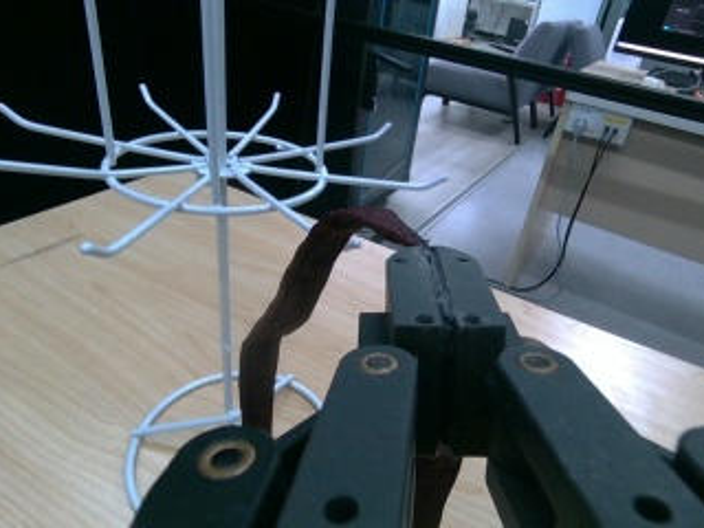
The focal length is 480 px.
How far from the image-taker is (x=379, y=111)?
1.795 m

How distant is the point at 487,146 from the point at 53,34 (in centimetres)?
268.4

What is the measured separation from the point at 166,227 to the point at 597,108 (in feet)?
3.987

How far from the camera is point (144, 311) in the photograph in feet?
1.475

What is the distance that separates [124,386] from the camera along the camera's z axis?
37.6 centimetres

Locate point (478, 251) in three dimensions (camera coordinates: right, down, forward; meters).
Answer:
(0.525, -0.050, 1.942)

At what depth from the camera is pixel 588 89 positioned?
0.943 m

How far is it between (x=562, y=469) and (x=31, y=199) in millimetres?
1119

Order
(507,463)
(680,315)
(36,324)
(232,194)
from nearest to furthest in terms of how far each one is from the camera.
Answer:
(507,463), (36,324), (232,194), (680,315)

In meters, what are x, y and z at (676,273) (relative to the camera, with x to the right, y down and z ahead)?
(1.387, 0.042, 1.928)

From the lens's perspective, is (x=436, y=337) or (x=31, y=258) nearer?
(x=436, y=337)

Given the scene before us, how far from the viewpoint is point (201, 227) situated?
1.912 feet

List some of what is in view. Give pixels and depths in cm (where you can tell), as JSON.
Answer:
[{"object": "strap", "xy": [304, 280]}, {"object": "rack", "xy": [214, 174], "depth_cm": 22.9}]

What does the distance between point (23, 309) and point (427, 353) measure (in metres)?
0.466

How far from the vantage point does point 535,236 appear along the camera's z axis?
1679 millimetres

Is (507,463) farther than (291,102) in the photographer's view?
No

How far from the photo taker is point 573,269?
6.205 ft

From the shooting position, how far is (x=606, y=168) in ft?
4.432
